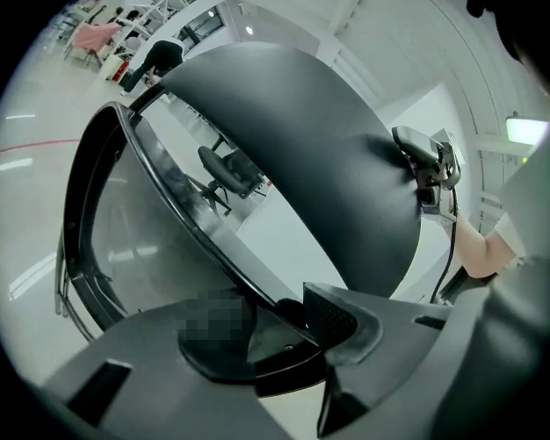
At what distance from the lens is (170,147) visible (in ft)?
4.326

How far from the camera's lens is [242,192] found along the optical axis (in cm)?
107.6

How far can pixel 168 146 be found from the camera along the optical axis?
127.9cm

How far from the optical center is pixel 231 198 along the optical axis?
5.077ft

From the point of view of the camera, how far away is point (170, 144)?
1354 mm

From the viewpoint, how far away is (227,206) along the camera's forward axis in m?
1.435

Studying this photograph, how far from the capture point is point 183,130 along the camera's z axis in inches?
52.81

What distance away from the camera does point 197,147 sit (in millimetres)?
1432
